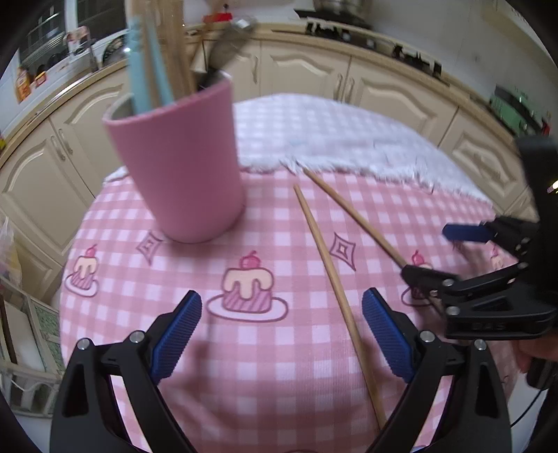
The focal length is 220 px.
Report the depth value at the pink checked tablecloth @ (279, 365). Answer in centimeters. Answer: Maybe 11.7 cm.
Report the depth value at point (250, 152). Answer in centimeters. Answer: Maybe 22.0 cm.
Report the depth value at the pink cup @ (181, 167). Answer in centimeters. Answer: Maybe 10.1 cm.
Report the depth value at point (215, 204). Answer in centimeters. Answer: Maybe 13.8 cm.
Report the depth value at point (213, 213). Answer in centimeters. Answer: Maybe 14.4 cm.
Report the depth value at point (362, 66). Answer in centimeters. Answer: Maybe 53.3 cm.
